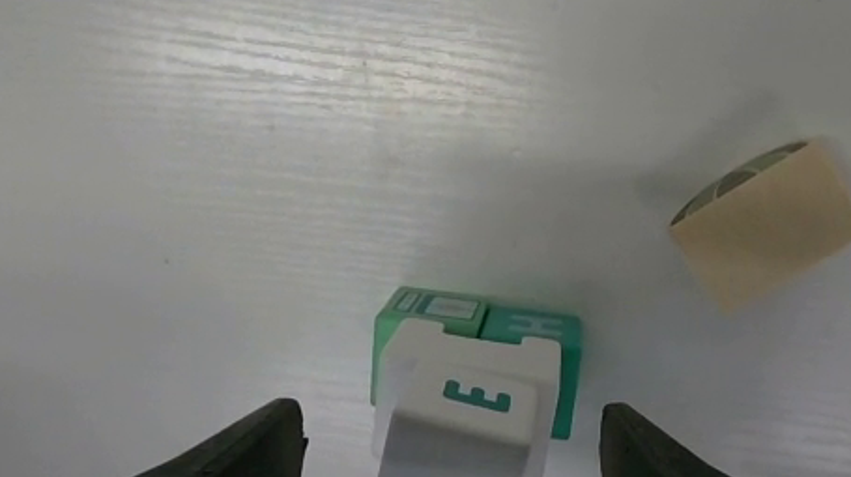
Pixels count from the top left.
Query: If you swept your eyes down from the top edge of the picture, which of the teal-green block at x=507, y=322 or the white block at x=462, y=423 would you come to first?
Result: the teal-green block
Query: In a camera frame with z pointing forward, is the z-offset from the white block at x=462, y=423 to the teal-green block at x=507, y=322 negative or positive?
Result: positive
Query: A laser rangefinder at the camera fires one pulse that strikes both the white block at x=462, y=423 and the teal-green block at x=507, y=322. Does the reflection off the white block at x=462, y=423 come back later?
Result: no
